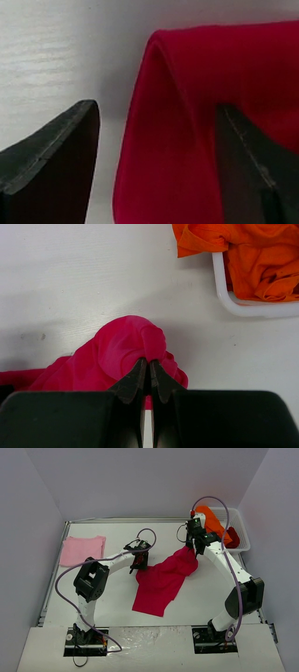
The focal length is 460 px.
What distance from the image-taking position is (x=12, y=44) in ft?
0.497

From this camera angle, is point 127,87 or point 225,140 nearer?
point 225,140

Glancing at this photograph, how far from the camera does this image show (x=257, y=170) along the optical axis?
0.293 ft

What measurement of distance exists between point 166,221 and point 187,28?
70mm

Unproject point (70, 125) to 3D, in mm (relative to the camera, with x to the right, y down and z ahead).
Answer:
(-21, 3, 124)

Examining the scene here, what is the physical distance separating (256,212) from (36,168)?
0.043 metres

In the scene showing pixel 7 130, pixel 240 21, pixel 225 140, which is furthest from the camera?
pixel 7 130

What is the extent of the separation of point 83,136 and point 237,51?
2.11 inches

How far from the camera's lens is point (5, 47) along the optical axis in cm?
15.2

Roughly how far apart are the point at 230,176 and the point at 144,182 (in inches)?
2.34

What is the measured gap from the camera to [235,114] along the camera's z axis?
12.9 cm

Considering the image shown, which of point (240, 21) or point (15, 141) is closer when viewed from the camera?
point (240, 21)

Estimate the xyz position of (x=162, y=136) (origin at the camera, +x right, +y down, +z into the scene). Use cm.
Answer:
(0.5, 0.8, 15.9)

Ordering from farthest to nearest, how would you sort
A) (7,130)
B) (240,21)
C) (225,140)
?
1. (7,130)
2. (240,21)
3. (225,140)

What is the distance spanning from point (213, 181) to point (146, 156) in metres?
0.025

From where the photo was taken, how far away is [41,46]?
15.1 cm

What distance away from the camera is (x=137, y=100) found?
0.154 m

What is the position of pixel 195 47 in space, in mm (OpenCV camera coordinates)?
(14, -20, 141)

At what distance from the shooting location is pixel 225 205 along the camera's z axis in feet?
0.415

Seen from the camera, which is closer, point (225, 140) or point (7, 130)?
point (225, 140)

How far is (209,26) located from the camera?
145 millimetres

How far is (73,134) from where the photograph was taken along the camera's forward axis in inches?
4.83
